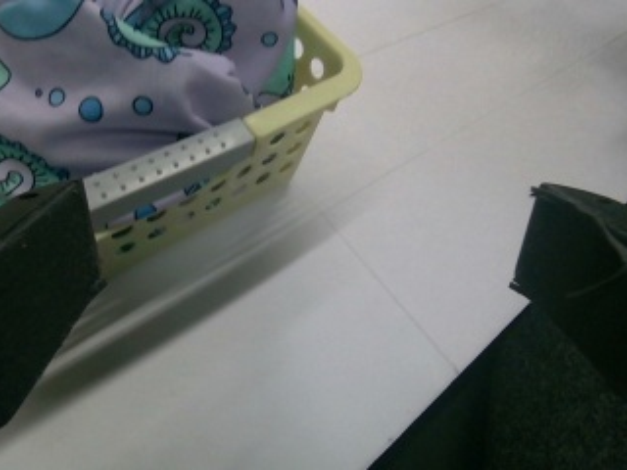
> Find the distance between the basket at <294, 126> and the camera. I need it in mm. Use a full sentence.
The basket at <294, 126> lies at roughly 159 mm from the camera.
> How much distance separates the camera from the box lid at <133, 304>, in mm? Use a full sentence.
I can't spot any box lid.
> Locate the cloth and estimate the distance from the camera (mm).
<106, 89>, 130 mm
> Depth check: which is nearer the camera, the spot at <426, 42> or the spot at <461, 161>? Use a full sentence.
Of the spot at <426, 42> and the spot at <461, 161>, the lower depth value goes to the spot at <461, 161>.
